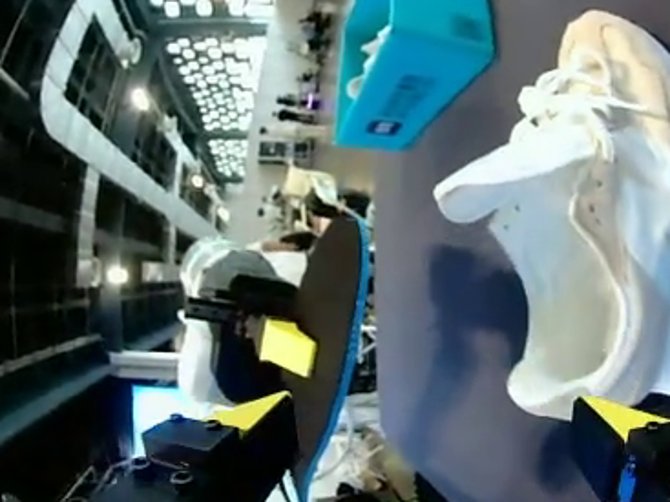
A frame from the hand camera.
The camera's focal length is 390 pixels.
As the crow flies, pixel <249, 141> to the insole at <327, 344> is 7.7 meters.
The insole at <327, 344> sits 0.2 meters from the camera.
The camera depth at pixel <152, 143> is 7.4 meters.
For pixel <397, 192> versus pixel <249, 141>, the deeper object is pixel <249, 141>.
Along the camera's viewing axis, pixel <214, 199> is 7.9 meters out.
Pixel <179, 126> appears at a camera distance of 7.8 meters.
